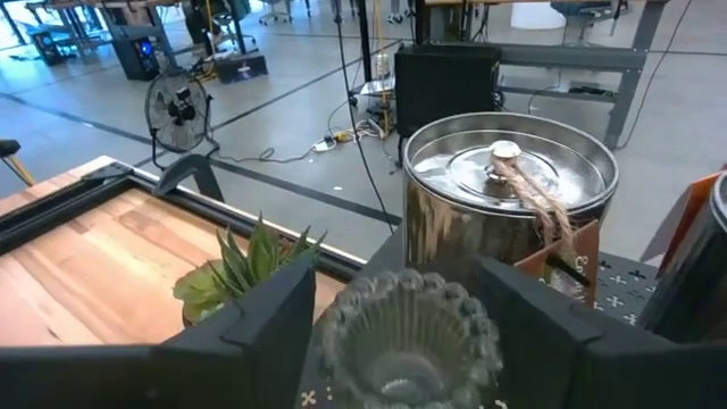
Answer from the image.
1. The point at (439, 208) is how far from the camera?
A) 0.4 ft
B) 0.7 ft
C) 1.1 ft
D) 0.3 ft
A
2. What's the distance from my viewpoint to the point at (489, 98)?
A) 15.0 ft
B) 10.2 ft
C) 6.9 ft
C
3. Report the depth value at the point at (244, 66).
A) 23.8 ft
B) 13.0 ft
B
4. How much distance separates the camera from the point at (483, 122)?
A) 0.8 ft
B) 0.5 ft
B
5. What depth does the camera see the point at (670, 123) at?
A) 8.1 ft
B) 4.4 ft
A
